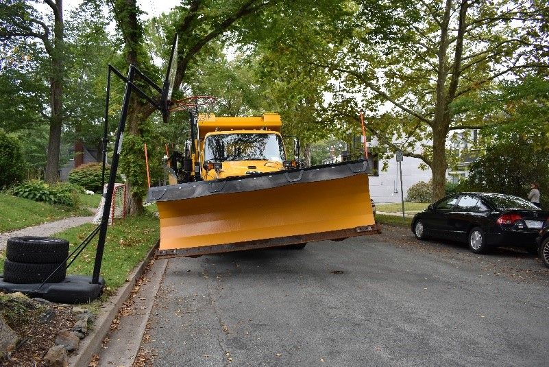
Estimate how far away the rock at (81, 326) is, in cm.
493.8
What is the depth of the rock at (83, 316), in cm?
525.8
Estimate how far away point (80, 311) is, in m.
5.391
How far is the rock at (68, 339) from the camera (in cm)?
451.6
